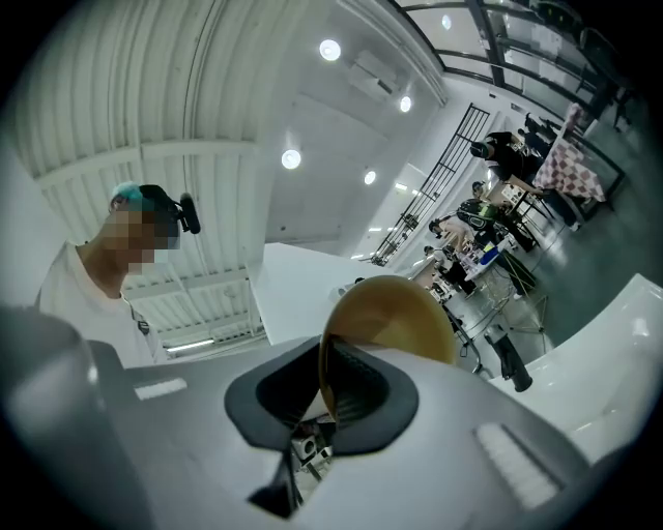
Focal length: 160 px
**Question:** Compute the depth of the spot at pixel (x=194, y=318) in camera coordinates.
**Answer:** Roughly 2.882 m

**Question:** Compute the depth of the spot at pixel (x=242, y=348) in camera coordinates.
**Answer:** Roughly 4.291 m

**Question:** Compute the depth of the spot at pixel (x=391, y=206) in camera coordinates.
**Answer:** Roughly 7.900 m

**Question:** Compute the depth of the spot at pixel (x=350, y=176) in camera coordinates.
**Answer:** Roughly 5.921 m

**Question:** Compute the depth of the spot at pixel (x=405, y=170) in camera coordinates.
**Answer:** Roughly 6.246 m

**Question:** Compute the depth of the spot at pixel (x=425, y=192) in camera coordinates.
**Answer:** Roughly 5.380 m

